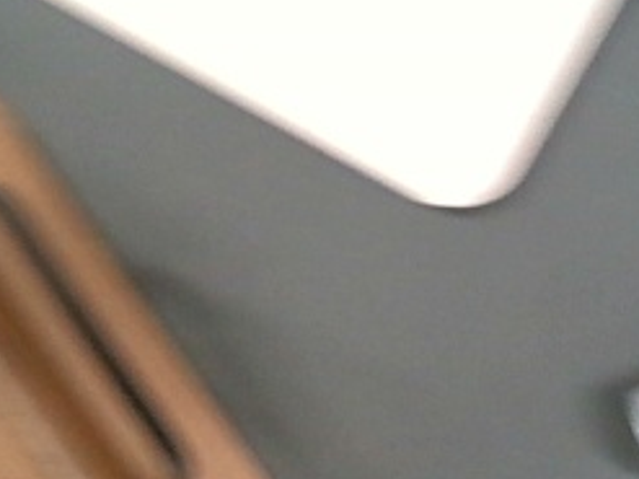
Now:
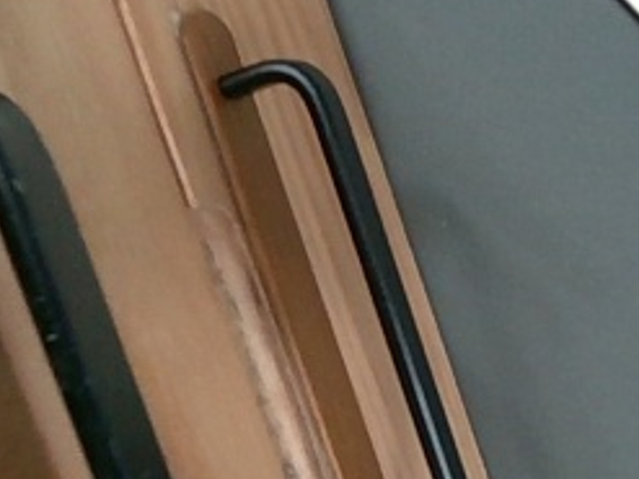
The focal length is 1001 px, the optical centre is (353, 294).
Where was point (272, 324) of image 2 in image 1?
[7, 356]
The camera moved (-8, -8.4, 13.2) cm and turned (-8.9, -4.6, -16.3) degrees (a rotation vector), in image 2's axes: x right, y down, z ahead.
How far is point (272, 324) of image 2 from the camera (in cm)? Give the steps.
In image 1: (7, 356)
Lens distortion: small
Corrected for the turn = (7, 356) rotated by (8.9, 4.6, 16.3) degrees = (109, 115)
Parallax in y = 115 − 324 = -209 px
Pixels from centre = 115 − 294 = -179 px
Depth = (focal length × move down − pixels from centre × move ahead) / parallax = (1001 × (-8.4) − (-179) × 13.2) / (-209) = (-8408.4 − (-2362.8)) / (-209) = -6045.6 / (-209) = 28.9 cm
